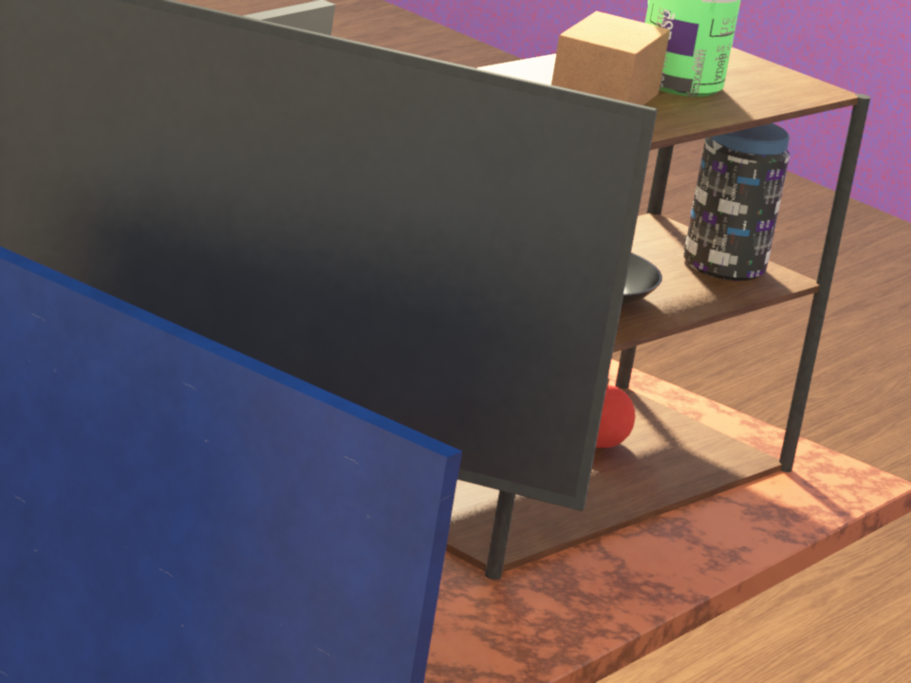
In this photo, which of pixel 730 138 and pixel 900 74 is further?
pixel 900 74

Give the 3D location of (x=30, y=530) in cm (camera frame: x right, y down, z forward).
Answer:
(-37.2, 16.6, 262.4)

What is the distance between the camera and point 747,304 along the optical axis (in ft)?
9.72

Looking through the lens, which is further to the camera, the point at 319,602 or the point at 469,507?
the point at 469,507

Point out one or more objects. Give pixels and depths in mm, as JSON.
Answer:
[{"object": "monitor", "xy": [337, 215], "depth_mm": 2633}]

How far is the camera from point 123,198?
2.68 m

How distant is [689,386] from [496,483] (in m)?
2.71

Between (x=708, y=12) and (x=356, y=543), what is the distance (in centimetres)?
73.0

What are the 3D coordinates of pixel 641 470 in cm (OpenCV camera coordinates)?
(18.9, 13.2, 305.2)

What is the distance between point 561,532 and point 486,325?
0.33 metres

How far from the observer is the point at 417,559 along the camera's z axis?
2365mm

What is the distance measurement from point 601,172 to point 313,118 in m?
0.26

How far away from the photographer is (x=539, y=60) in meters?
2.93

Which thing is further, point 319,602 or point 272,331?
point 272,331

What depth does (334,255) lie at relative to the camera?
2646 mm

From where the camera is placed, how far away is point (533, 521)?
290.1 centimetres

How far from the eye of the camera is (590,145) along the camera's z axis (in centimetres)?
255.0

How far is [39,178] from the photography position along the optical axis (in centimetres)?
269.9
